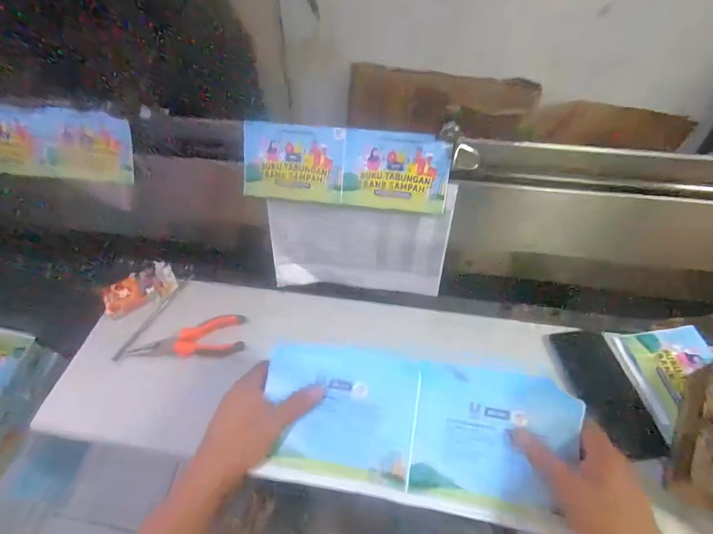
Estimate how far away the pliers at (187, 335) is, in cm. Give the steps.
Opposite edges: (126, 355), (244, 316)
Physical size parallel to the image plane ≈ 17.1 cm
Apparent size = sqrt((244 - 126)^2 + (355 - 316)^2) = 124 px
Focal length ≈ 360 px
Depth = focal length * physical size / apparent size = 360 * 17.1 / 124 = 49.6 cm
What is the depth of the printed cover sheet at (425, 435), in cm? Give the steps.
Opposite edges: (264, 394), (579, 445)
Physical size parallel to the image plane ≈ 31.8 cm
Apparent size = sqrt((579 - 264)^2 + (445 - 394)^2) = 319 px
Depth = focal length * physical size / apparent size = 360 * 31.8 / 319 = 35.9 cm
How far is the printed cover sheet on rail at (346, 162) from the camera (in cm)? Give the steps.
Opposite edges: (243, 157), (449, 174)
Physical size parallel to the image plane ≈ 30.5 cm
Apparent size = sqrt((449 - 243)^2 + (174 - 157)^2) = 207 px
Depth = focal length * physical size / apparent size = 360 * 30.5 / 207 = 53.0 cm
